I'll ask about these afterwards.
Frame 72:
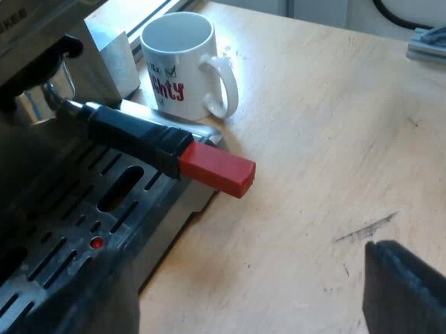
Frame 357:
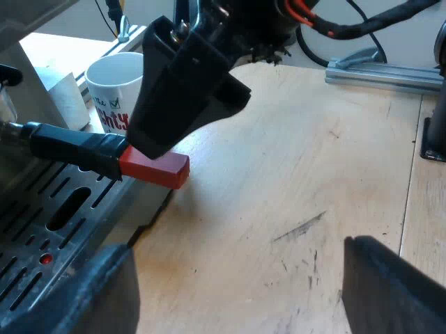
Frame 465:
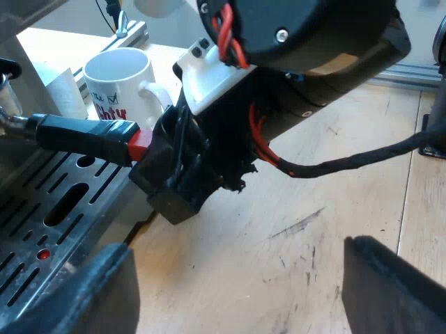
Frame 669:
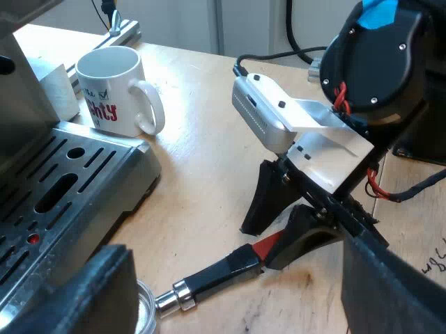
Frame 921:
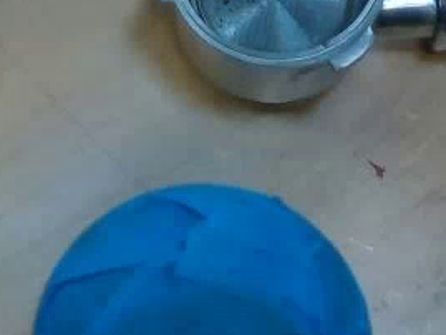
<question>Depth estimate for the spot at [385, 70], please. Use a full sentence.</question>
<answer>In this image, the depth of the spot at [385, 70] is roughly 12.2 in.</answer>
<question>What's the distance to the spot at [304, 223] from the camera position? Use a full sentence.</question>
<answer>The range from the camera to the spot at [304, 223] is 5.8 in.</answer>
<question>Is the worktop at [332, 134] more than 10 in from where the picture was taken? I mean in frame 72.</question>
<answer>yes</answer>
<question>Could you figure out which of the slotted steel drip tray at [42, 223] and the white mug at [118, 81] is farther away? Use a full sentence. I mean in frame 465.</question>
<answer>From the camera's viewpoint, the farther of the slotted steel drip tray at [42, 223] and the white mug at [118, 81] is the white mug.</answer>
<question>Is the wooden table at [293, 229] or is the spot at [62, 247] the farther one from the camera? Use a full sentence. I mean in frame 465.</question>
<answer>Of the wooden table at [293, 229] and the spot at [62, 247], the one with the larger depth is the wooden table at [293, 229].</answer>
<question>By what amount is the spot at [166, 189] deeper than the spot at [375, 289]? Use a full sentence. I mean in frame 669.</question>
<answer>From the camera, the spot at [166, 189] is more distant than the spot at [375, 289] by 15.7 in.</answer>
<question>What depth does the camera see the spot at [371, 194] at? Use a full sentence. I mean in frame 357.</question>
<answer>In camera coordinates, the spot at [371, 194] has a depth of 18.1 in.</answer>
